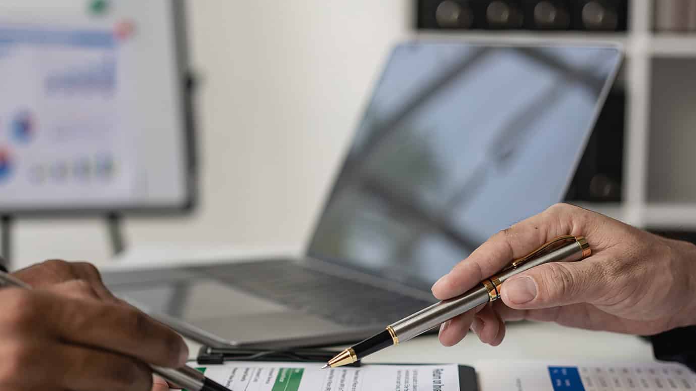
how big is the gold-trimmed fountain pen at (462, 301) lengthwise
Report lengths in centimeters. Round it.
15 cm.
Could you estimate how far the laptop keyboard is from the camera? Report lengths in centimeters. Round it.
86 cm.
